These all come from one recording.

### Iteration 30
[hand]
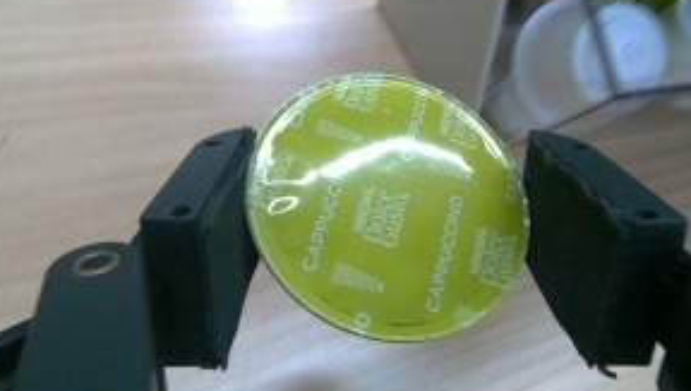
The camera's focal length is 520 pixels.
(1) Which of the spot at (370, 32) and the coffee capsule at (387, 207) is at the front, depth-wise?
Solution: The coffee capsule at (387, 207) is closer to the camera.
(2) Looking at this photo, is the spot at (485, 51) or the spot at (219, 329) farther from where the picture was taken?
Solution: The spot at (485, 51) is more distant.
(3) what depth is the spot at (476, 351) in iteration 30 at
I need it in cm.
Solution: Its depth is about 18.3 centimeters.

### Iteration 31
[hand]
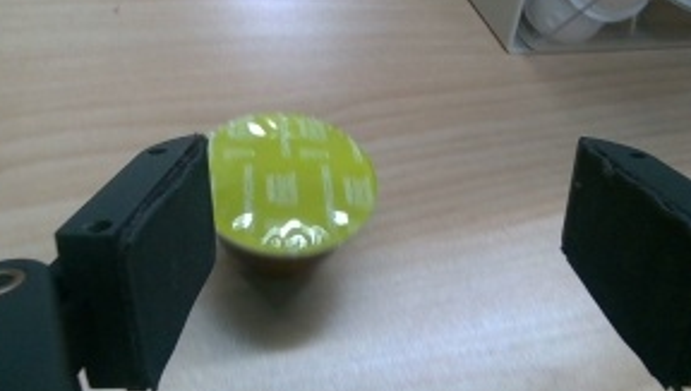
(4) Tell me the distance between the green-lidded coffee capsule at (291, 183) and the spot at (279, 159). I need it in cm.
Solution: Straight line: 1.0 centimeters.
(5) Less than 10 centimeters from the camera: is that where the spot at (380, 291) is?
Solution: nope
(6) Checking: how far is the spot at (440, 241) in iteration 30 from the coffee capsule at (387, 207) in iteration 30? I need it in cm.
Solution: 1.1 centimeters or so.

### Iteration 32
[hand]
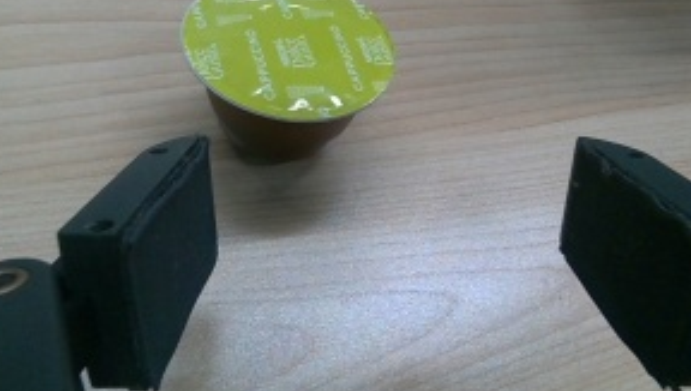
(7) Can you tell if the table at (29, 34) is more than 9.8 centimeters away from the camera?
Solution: yep
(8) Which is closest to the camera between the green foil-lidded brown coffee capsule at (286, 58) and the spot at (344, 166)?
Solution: The green foil-lidded brown coffee capsule at (286, 58), it seems.
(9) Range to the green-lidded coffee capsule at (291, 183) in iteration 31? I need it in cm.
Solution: 14.9 centimeters or so.
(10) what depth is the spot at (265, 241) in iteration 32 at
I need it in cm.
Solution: Close to 13.9 centimeters.

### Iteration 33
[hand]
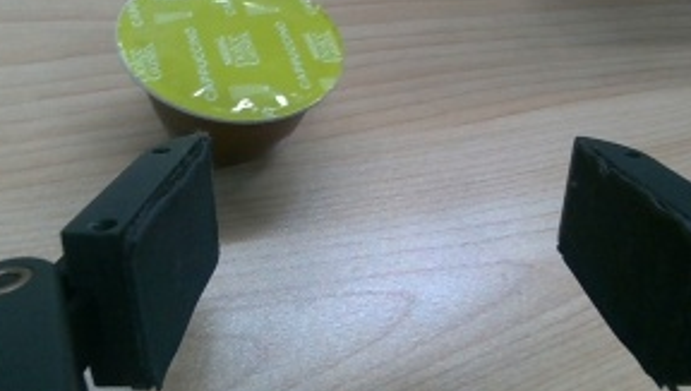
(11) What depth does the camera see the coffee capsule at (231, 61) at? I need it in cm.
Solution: The coffee capsule at (231, 61) sits about 12.2 centimeters away.
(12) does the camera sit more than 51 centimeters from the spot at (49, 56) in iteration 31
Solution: nope
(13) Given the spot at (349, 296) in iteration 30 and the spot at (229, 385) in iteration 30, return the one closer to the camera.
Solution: It's the spot at (349, 296) in iteration 30.
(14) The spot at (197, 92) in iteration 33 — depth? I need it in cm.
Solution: 11.5 centimeters from the camera.
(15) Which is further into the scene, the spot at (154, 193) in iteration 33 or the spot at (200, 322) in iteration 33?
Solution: The spot at (200, 322) in iteration 33, it's more distant.
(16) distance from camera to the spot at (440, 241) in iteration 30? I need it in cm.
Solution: Approximately 9.4 centimeters.
